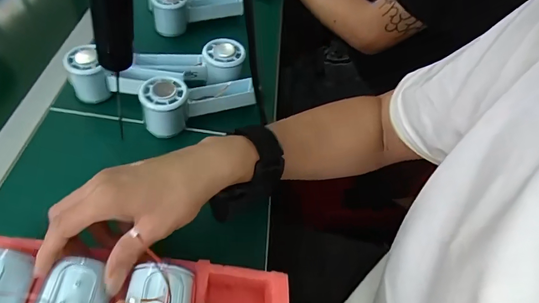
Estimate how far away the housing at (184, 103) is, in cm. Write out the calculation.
Edge pixels: (142, 112), (252, 86)
Physical size: about 14.6 cm
Apparent size = sqrt((252 - 142)^2 + (112 - 86)^2) = 113 px
Focal length: about 360 px
Distance from the camera = focal length * physical size / apparent size = 360 * 14.6 / 113 = 46.5 cm
